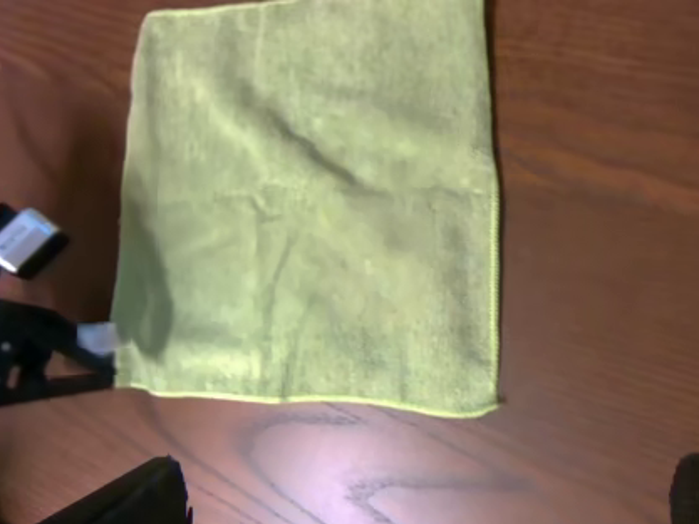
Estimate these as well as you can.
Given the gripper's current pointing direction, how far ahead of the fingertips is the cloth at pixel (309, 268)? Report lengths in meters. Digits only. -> 0.282
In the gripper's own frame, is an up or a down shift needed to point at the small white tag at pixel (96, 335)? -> down
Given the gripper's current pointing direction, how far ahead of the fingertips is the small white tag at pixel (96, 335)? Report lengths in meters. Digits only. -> 0.283
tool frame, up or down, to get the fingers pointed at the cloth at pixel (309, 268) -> down
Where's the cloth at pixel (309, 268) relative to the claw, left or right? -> left
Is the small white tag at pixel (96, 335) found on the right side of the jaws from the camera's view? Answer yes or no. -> No
